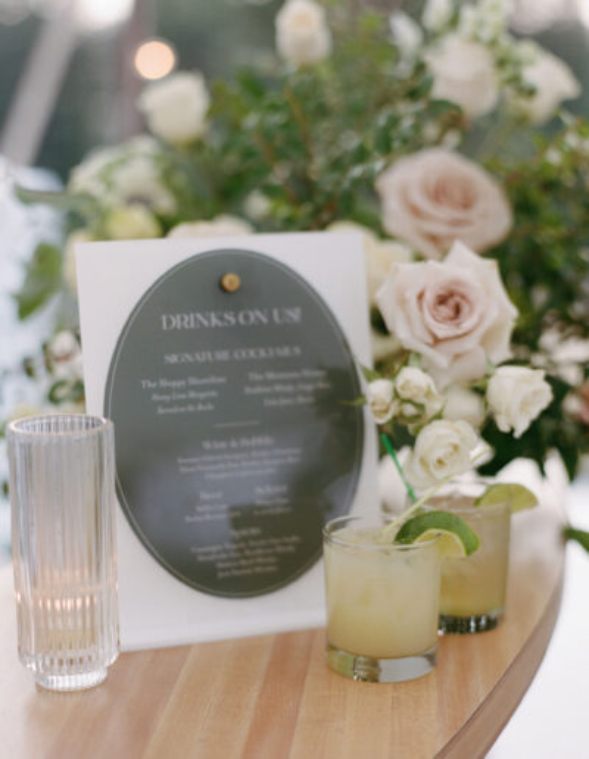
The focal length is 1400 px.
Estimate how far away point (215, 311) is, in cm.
86.7
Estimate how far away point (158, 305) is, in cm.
85.3
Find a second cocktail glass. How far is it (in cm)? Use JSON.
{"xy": [479, 568], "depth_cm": 86.2}
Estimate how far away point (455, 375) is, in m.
0.866
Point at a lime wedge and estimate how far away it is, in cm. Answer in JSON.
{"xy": [443, 530], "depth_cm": 78.9}
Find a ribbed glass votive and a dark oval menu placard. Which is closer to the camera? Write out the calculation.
Ribbed glass votive: at (64, 547), depth: about 77.2 cm
Dark oval menu placard: at (234, 421), depth: about 86.6 cm
Compare the depths: 77.2 < 86.6
Answer: ribbed glass votive
